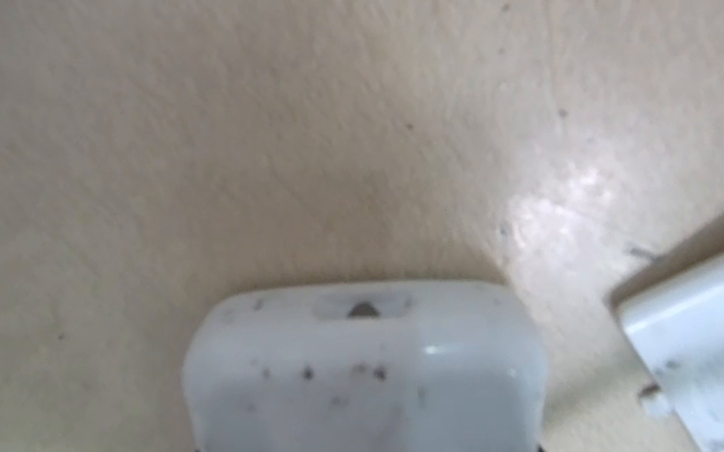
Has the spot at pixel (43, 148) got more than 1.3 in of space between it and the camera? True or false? true
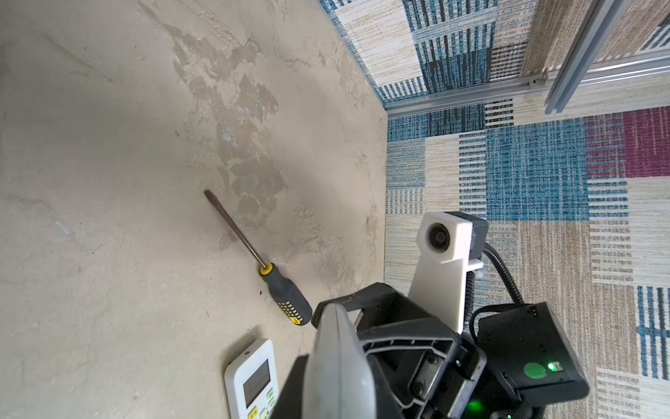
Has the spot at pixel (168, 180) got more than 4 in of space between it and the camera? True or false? true
